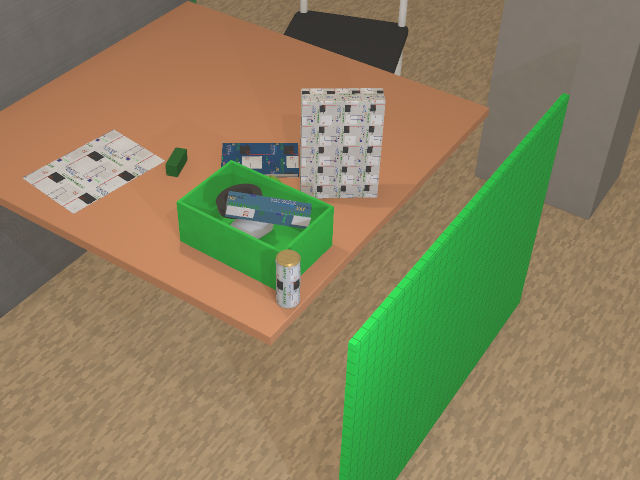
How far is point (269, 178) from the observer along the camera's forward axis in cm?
217.8

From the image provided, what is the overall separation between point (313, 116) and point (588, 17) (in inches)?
48.18

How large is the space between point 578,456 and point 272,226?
1.124 metres

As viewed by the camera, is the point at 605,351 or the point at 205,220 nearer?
the point at 205,220

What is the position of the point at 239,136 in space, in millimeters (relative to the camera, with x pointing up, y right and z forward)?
(282, -219, 2510)

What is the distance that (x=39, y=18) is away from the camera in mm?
2560

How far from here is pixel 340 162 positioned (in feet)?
7.369

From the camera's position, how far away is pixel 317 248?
2.121m

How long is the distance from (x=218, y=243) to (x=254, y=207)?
0.123 m

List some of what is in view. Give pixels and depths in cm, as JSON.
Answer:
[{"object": "box", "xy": [341, 141], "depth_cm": 220.5}]

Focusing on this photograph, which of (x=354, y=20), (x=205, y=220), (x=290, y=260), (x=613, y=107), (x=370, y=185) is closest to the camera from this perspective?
(x=290, y=260)

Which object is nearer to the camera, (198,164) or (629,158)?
(198,164)

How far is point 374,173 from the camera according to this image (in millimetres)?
2275

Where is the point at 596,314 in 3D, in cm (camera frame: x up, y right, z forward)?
(-24.2, 89.8, 298.9)

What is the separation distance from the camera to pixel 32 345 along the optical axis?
2.825 m

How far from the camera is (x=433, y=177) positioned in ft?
11.531

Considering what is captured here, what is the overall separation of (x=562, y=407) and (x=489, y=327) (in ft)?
1.024

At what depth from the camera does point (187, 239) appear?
2.161 m
